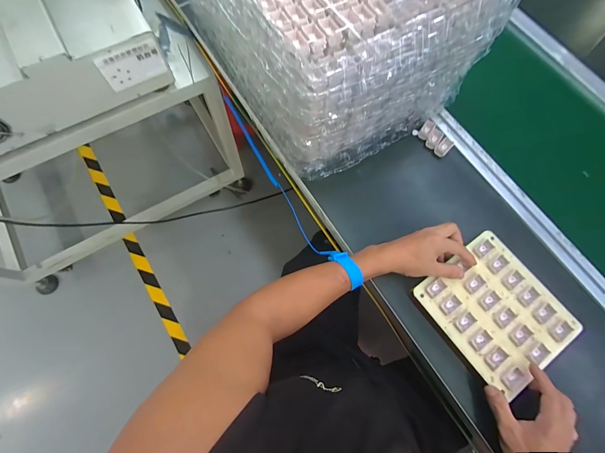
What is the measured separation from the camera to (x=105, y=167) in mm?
1382

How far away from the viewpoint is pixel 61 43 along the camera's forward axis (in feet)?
1.793

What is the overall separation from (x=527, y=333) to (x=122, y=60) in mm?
865

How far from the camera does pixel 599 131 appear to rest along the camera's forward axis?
694 mm

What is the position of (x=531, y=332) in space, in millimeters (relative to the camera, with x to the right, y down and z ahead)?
(347, 162, 466)

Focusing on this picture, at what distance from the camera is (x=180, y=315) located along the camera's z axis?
3.864 ft

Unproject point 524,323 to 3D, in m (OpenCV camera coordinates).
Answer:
(0.341, 0.151, 0.472)

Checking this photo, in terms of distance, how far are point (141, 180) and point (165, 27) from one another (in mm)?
771

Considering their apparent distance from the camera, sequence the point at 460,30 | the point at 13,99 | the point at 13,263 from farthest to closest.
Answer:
the point at 13,263 > the point at 13,99 > the point at 460,30

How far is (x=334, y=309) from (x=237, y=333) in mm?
252

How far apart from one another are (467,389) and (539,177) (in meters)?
0.771

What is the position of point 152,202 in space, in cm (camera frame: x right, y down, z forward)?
(-68.5, -11.1, 136.6)

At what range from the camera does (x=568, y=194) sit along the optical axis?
87.0 centimetres

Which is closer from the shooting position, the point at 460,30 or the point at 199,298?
the point at 460,30

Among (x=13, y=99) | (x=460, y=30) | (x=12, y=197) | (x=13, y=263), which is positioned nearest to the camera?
(x=460, y=30)

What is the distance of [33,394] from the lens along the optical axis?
1.318 meters

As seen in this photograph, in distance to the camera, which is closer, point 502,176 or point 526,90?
point 502,176

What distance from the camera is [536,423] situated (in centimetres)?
40.2

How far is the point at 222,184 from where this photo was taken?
123.3 centimetres

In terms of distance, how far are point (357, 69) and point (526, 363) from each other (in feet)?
1.601

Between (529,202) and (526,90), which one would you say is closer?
(529,202)

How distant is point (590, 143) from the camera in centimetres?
73.2

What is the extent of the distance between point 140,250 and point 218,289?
1.240 ft
